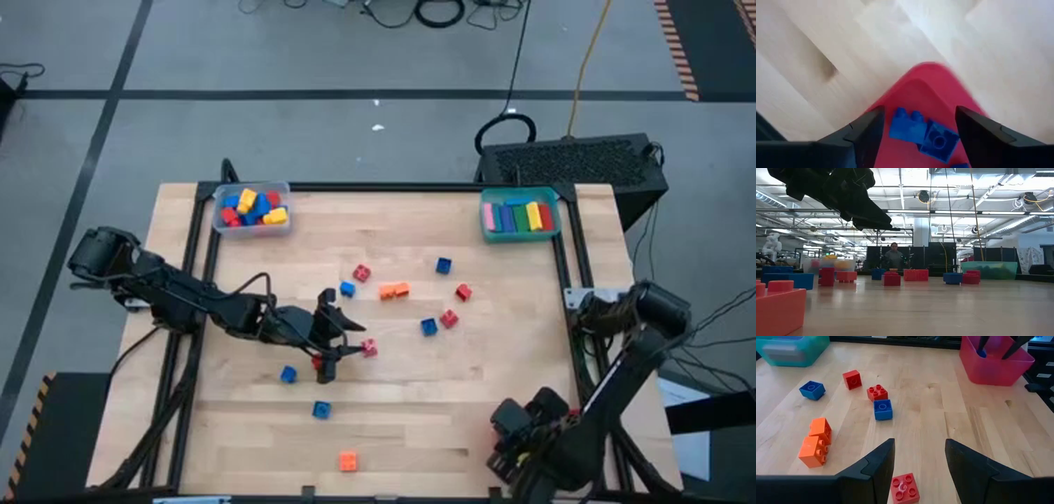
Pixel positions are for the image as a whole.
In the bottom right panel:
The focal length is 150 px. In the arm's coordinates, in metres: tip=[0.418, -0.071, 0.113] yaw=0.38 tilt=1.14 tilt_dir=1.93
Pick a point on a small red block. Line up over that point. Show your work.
Small red block: pixel (905, 487)
Where the gripper would land: (910, 495)
Offset right in the image ≈ -0.006 m
Offset up in the image ≈ 0.009 m
Image right, in the arm's axes = (cos(yaw), sin(yaw)) = (cos(0.38), sin(0.38)) = (0.929, 0.371)
Image up, in the arm's axes = (-sin(yaw), cos(yaw)) = (-0.371, 0.929)
Move = offset right × image right + offset up × image up = -0.006 × (0.929, 0.371) + 0.009 × (-0.371, 0.929) = (-0.009, 0.006) m
Target = tip + move = (0.418, -0.071) + (-0.009, 0.006) = (0.409, -0.065) m
Length of the move = √((-0.009)² + 0.006²) = 0.011 m
Already lined up (within 0.02 m)? 0.011 < 0.02, so yes
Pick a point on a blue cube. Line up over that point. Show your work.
Blue cube: pixel (882, 409)
Where the gripper would land: (910, 495)
Offset right in the image ≈ -0.047 m
Offset up in the image ≈ 0.141 m
Image right, in the arm's axes = (cos(yaw), sin(yaw)) = (cos(0.38), sin(0.38)) = (0.929, 0.371)
Image up, in the arm's axes = (-sin(yaw), cos(yaw)) = (-0.371, 0.929)
Move = offset right × image right + offset up × image up = -0.047 × (0.929, 0.371) + 0.141 × (-0.371, 0.929) = (-0.096, 0.114) m
Target = tip + move = (0.418, -0.071) + (-0.096, 0.114) = (0.322, 0.043) m
Length of the move = √((-0.096)² + 0.114²) = 0.149 m
Already lined up (within 0.02 m)? 0.149 ≥ 0.02, so no
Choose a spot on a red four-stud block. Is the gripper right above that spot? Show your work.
Red four-stud block: pixel (877, 392)
Where the gripper would land: (910, 495)
Offset right in the image ≈ -0.063 m
Offset up in the image ≈ 0.185 m
Image right, in the arm's axes = (cos(yaw), sin(yaw)) = (cos(0.38), sin(0.38)) = (0.929, 0.371)
Image up, in the arm's axes = (-sin(yaw), cos(yaw)) = (-0.371, 0.929)
Move = offset right × image right + offset up × image up = -0.063 × (0.929, 0.371) + 0.185 × (-0.371, 0.929) = (-0.127, 0.148) m
Target = tip + move = (0.418, -0.071) + (-0.127, 0.148) = (0.291, 0.077) m
Length of the move = √((-0.127)² + 0.148²) = 0.195 m
Lined up (within 0.02 m)? 0.195 ≥ 0.02, so no
